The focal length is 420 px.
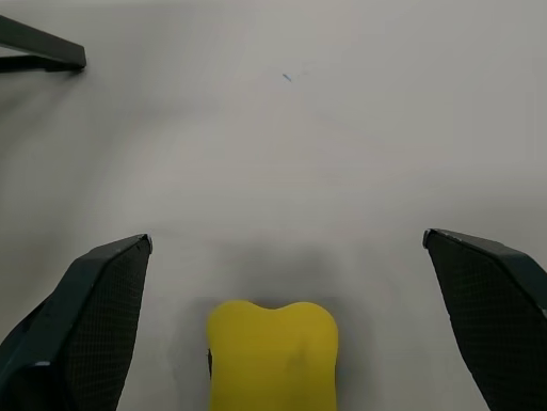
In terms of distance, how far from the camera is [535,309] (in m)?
0.07

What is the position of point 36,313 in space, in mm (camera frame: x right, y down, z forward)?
(-37, 17, 63)

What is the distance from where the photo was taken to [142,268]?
3.70 inches

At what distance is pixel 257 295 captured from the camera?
0.13m

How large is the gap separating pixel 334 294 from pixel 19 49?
0.444 feet

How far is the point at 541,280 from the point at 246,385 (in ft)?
0.22

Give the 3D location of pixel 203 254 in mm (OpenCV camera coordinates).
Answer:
(-23, 16, 138)

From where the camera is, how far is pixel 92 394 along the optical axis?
0.07 m

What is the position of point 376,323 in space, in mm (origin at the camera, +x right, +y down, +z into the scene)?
(31, 35, 127)

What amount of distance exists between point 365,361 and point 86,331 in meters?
0.09

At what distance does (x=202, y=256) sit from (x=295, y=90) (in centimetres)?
8.3

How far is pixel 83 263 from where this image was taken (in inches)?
2.88

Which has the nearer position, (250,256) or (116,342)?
(116,342)

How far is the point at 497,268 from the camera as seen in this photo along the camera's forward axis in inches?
3.04

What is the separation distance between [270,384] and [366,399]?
0.03 metres

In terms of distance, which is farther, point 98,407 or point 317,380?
point 317,380

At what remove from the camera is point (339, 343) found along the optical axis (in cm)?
12.5

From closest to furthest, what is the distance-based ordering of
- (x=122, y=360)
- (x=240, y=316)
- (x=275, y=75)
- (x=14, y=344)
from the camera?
(x=14, y=344) → (x=122, y=360) → (x=240, y=316) → (x=275, y=75)

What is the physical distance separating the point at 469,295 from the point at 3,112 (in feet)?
0.59

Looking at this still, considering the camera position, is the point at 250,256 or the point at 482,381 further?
the point at 250,256

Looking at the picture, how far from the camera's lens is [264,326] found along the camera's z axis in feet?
0.37

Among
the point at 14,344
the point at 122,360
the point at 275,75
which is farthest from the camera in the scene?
the point at 275,75

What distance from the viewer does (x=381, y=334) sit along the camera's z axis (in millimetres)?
125
